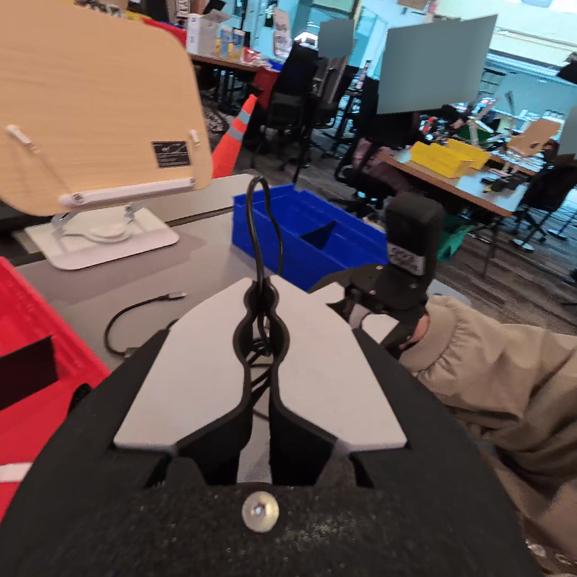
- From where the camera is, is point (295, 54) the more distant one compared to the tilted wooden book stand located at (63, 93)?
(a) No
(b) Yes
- b
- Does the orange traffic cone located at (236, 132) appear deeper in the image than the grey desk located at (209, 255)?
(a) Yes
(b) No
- a
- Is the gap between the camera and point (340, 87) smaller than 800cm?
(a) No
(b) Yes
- b
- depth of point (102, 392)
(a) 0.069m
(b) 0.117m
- a
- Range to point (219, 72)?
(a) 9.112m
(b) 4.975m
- b
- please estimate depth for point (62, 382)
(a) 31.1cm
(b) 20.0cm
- a
